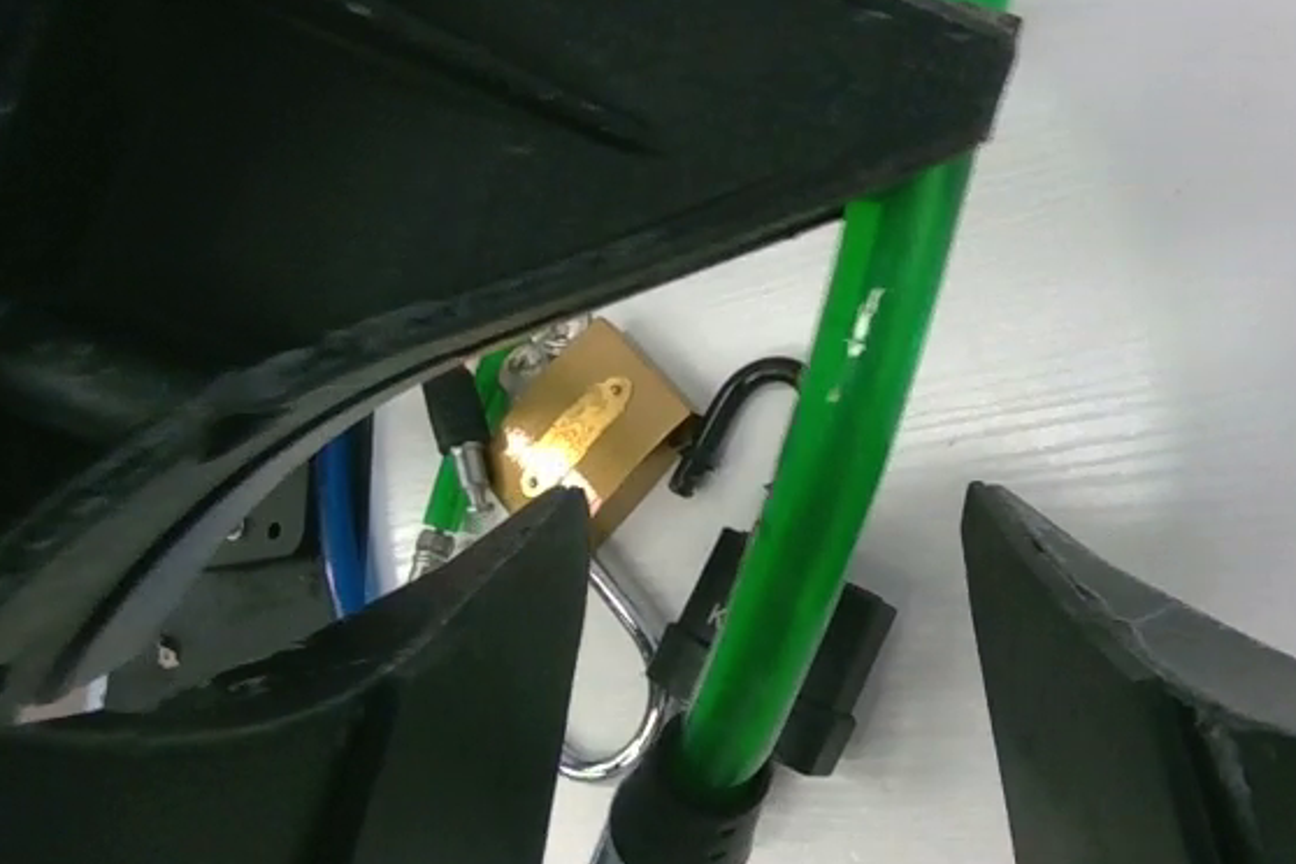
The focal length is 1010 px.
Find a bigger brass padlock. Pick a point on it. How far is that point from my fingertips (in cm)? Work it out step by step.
Where the fingertips would meet: pixel (776, 504), depth ~ 15.0 cm
Bigger brass padlock: pixel (591, 435), depth ~ 31.1 cm
Forward = object depth - fingertip depth = 31.1 - 15.0 = 16.1 cm
Right of the fingertips ~ -5.9 cm
Down from the fingertips ~ -0.3 cm
Straight-line distance = sqrt(forward**2 + right**2 + down**2) = sqrt(16.1**2 + (-5.9)**2 + (-0.3)**2) = 17.1 cm
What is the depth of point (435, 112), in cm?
9.5
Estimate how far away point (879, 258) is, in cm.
11.3
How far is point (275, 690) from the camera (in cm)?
7.6
